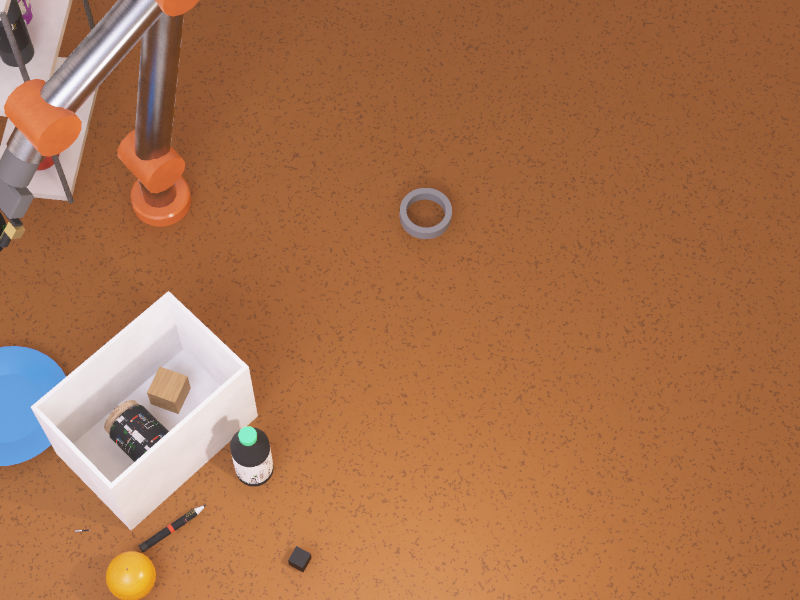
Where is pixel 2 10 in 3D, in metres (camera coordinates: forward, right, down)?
(2.259, -0.625, -0.455)

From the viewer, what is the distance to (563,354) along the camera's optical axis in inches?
104.42

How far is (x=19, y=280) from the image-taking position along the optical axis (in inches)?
106.21

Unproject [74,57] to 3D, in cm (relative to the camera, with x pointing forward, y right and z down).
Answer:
(227.6, -51.6, -38.4)

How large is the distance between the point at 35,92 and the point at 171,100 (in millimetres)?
271

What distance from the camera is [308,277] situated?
8.900 feet

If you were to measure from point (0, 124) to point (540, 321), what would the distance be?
3.731 feet

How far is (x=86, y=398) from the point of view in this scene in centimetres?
246.9

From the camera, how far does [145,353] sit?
8.294ft

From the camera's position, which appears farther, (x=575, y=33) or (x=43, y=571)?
(x=575, y=33)

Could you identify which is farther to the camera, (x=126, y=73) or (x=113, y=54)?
(x=126, y=73)

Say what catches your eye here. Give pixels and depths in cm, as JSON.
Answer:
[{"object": "cube", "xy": [169, 390], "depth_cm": 254.3}, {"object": "bottle", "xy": [252, 456], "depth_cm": 241.5}]

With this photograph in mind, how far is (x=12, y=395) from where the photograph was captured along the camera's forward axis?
259.0 centimetres

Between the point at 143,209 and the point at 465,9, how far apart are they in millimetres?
807

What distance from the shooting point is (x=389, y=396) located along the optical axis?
2608mm

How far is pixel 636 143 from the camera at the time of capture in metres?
2.861

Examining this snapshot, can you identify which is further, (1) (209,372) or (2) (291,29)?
(2) (291,29)

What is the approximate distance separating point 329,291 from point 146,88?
0.522 meters
